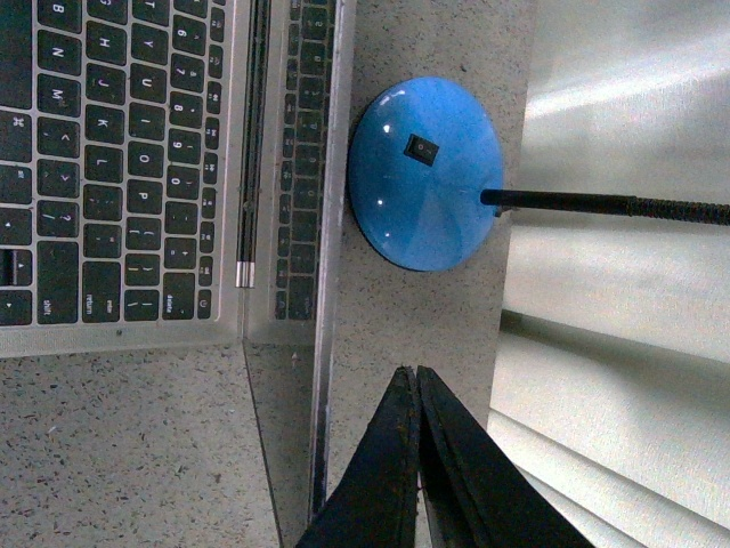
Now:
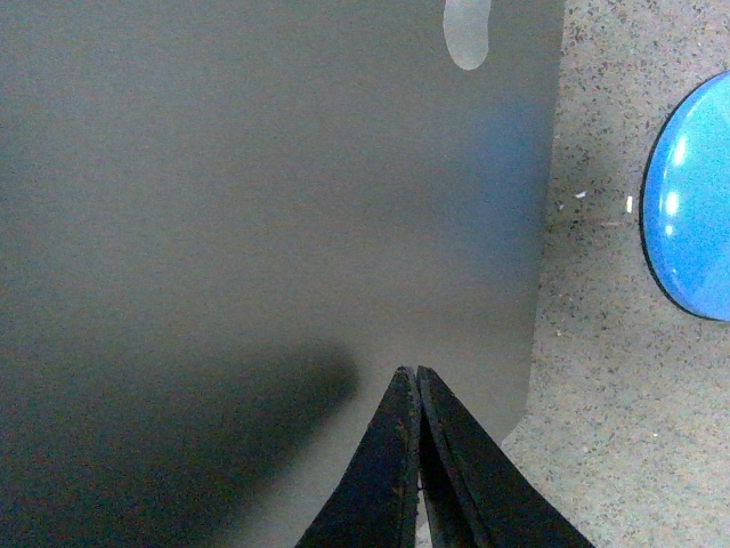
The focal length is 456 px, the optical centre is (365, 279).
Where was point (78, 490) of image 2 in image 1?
out of view
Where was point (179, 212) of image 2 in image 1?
out of view
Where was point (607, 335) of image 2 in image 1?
hidden
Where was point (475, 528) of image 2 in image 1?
on the gripper
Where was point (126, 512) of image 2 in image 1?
out of view
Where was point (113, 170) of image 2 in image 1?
out of view
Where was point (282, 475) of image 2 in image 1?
out of view
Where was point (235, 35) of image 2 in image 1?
out of view
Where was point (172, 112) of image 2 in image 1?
out of view
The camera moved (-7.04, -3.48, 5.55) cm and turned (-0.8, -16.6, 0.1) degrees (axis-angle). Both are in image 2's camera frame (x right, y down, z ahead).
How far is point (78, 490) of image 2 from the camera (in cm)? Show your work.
Match in image 1: out of view, so can't triangulate
Depth by eye ≈ 6.6 cm
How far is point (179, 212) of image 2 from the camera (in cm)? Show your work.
Match in image 1: out of view, so can't triangulate
Depth by eye ≈ 7.2 cm
